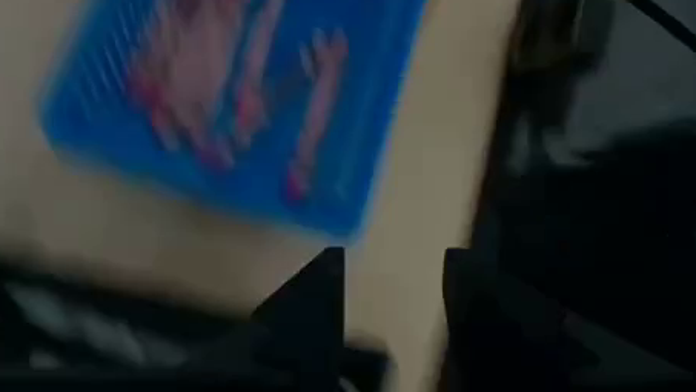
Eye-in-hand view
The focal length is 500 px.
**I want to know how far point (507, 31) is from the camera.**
About 30.7 cm

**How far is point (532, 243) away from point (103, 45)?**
About 23.7 cm

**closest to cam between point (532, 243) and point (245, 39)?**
Point (245, 39)

